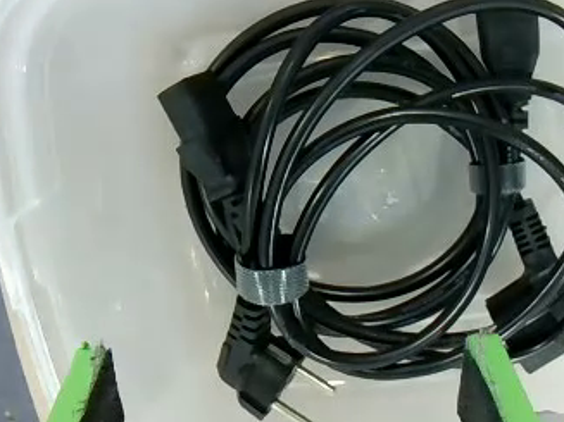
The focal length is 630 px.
> The length of the black connector at pixel 213,148 is what (metres)? Tell me briefly.
Around 0.04 meters long.
> More than 0.04 meters wide: is that true of the black connector at pixel 213,148?
nope
